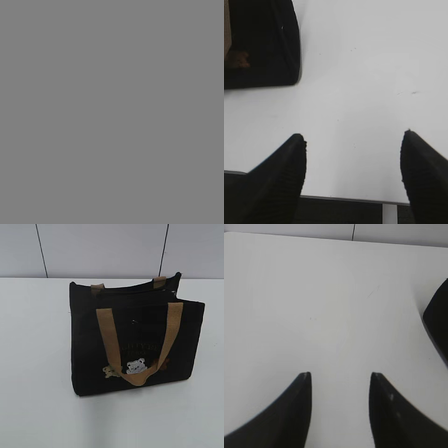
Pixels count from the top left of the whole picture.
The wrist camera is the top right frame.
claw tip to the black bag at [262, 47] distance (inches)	11
